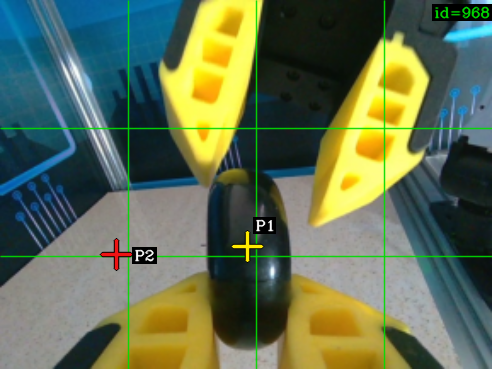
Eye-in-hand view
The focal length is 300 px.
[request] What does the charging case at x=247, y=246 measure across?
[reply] 18 mm
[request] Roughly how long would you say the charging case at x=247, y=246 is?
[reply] 43 mm
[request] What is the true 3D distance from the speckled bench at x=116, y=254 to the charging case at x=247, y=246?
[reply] 568 mm
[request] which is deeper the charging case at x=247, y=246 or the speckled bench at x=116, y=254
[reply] The speckled bench
